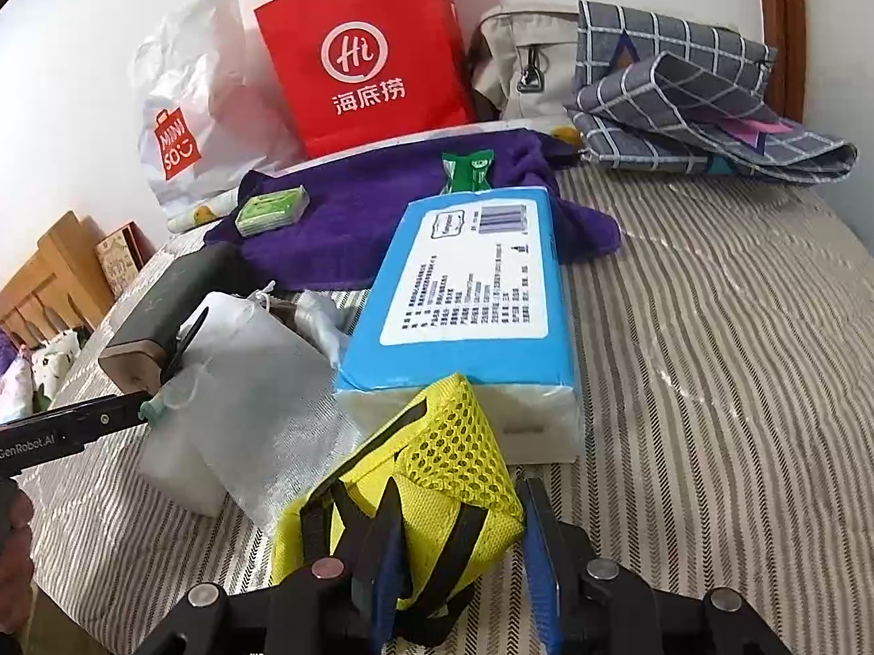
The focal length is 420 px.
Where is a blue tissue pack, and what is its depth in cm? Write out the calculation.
Location: (466, 295)
Endpoints: (349, 344), (570, 321)
Size in pixels = √((570 − 349)² + (344 − 321)²) = 222 px
Real size ≈ 8.7 cm
Distance = focal length × real size ÷ size in pixels = 420 × 8.7 ÷ 222 = 16.5 cm
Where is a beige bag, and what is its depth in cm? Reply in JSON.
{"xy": [522, 52], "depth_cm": 37.4}
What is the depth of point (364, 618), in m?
0.066
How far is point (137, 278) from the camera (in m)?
0.457
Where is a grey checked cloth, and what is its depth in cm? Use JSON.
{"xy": [706, 76], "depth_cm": 22.4}
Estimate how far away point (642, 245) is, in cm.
27.1
